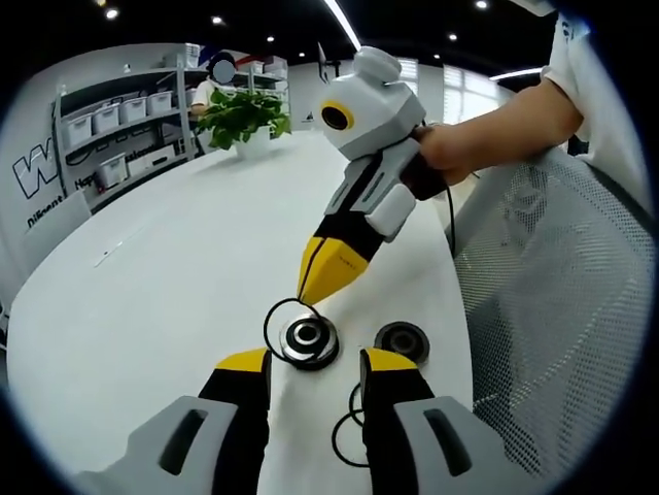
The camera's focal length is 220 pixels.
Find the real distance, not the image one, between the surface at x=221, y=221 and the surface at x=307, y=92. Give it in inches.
approximately 228.8 in
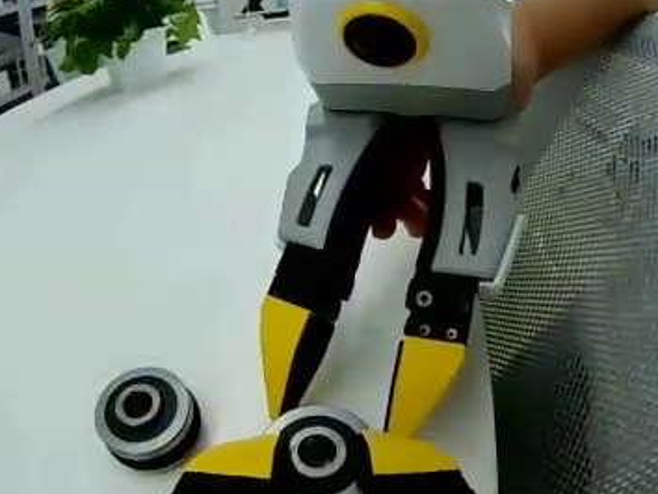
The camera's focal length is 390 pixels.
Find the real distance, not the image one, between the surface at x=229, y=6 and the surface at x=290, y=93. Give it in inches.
approximately 216.7 in
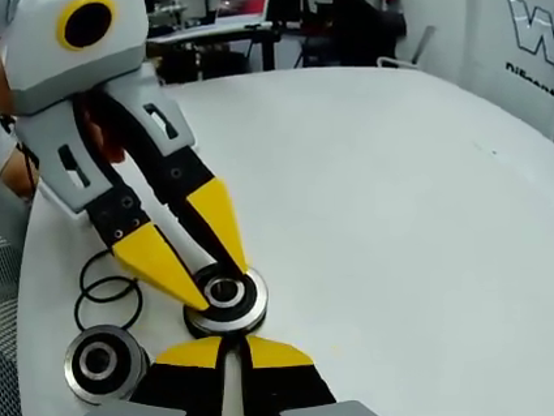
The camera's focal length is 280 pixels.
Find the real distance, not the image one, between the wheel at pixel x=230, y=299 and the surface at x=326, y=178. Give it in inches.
approximately 6.0 in
